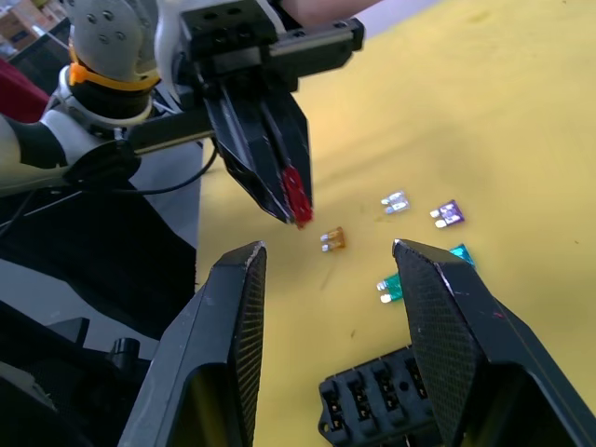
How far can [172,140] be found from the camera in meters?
0.164

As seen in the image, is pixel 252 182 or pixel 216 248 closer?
pixel 252 182

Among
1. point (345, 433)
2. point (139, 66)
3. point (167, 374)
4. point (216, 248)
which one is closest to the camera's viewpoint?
point (167, 374)

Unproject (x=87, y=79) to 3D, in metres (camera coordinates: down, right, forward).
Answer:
(-0.096, -0.140, 0.243)

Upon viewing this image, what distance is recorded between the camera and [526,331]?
62 mm

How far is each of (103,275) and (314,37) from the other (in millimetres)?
895

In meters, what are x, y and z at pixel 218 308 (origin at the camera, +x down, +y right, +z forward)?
(0.016, -0.014, 0.067)

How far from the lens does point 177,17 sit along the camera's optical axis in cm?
15.6

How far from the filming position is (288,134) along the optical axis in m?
0.131

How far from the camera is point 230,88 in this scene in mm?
145

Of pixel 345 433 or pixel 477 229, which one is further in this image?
pixel 477 229

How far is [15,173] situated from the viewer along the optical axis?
25.5 centimetres

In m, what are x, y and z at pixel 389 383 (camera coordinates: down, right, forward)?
(0.083, 0.049, 0.188)

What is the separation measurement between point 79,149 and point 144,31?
0.118m

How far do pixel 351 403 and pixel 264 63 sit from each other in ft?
0.554

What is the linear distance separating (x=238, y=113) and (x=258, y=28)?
38 millimetres

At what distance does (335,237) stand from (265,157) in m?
0.170

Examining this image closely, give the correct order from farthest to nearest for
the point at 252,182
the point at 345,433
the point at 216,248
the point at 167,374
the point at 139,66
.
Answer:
1. the point at 216,248
2. the point at 139,66
3. the point at 345,433
4. the point at 252,182
5. the point at 167,374

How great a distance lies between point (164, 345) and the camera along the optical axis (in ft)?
0.203

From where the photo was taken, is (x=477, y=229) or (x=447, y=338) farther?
(x=477, y=229)

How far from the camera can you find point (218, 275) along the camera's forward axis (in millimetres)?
75

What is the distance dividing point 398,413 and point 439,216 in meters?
0.141

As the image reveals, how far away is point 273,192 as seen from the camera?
118 mm
